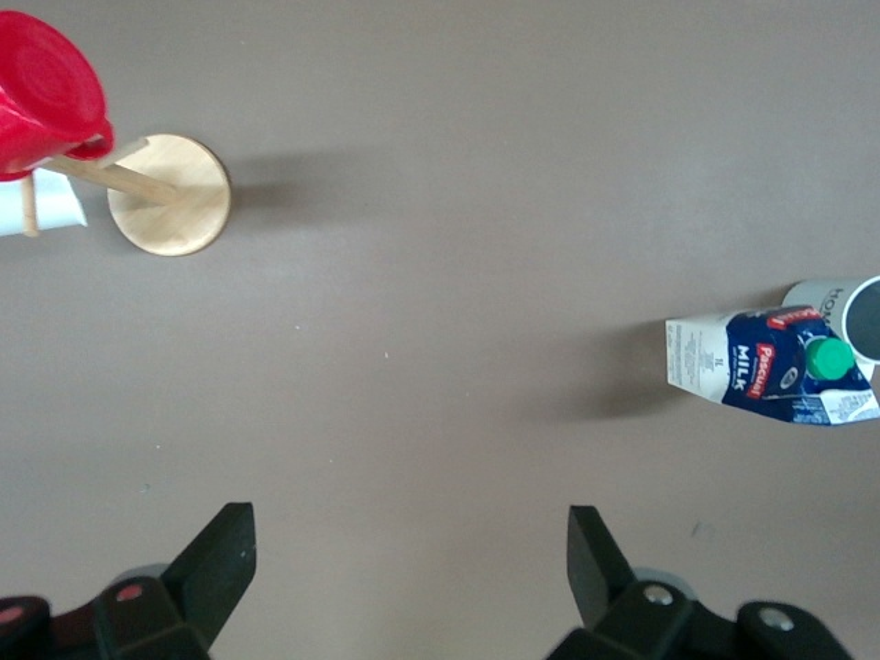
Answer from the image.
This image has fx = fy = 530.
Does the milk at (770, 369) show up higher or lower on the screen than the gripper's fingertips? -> Higher
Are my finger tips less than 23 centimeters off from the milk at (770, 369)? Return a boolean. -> False
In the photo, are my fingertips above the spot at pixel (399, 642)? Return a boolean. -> True
